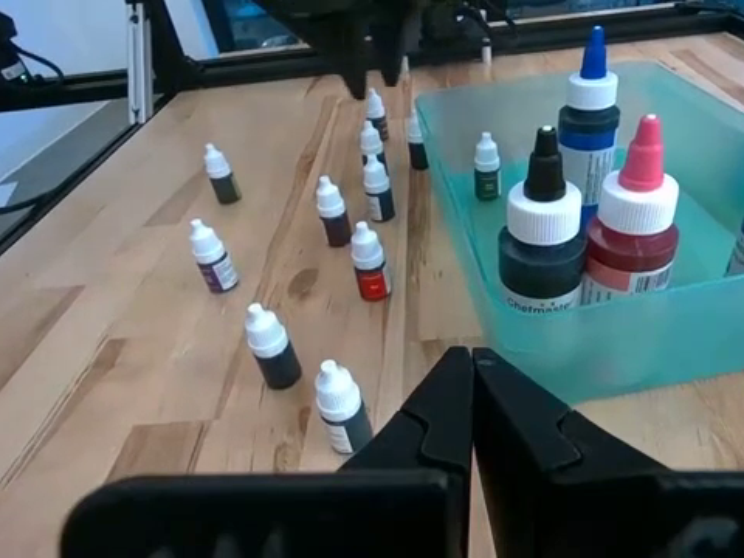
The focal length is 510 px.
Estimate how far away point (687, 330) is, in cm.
20.4
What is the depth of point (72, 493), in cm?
21.8
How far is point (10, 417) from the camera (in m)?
0.255
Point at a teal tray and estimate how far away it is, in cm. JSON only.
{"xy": [706, 327], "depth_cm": 20.4}
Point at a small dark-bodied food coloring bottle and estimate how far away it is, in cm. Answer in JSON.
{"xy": [268, 341], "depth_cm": 23.3}
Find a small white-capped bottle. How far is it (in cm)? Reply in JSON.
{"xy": [341, 405], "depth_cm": 20.2}
